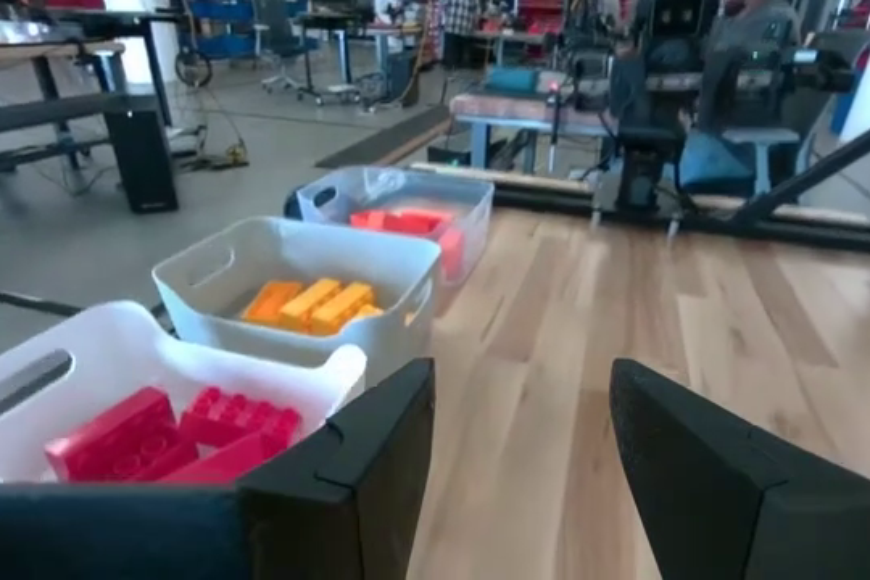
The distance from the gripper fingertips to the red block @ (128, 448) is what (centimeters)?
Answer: Roughly 30 centimeters.
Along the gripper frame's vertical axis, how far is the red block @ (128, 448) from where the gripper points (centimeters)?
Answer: In the gripper frame, the vertical correction needed to align with the red block @ (128, 448) is 13 centimeters down.
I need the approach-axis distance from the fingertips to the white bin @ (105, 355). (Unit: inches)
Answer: Roughly 8 inches.
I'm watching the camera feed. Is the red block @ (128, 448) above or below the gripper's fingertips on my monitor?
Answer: The red block @ (128, 448) appears below the gripper's fingertips in the camera image.
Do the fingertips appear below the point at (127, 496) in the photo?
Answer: No.
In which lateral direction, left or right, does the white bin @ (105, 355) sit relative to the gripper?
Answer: Confirmed: left.
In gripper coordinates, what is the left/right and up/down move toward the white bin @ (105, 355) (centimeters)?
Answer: The gripper should go 26 centimeters to the left and 10 centimeters down.
